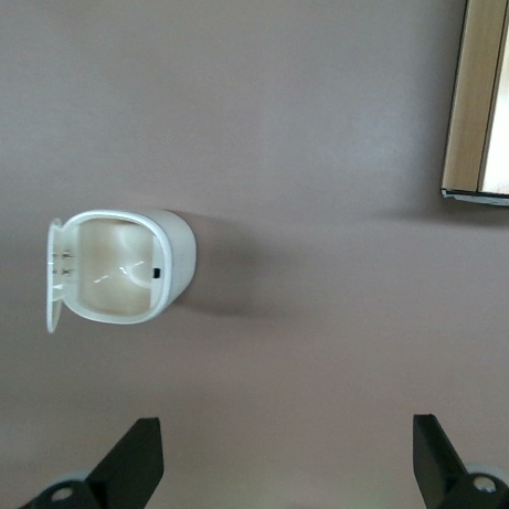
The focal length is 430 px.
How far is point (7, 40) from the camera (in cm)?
55.4
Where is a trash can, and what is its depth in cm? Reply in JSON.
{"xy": [118, 265], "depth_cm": 57.8}
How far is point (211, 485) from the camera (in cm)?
67.6
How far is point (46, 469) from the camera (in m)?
0.67
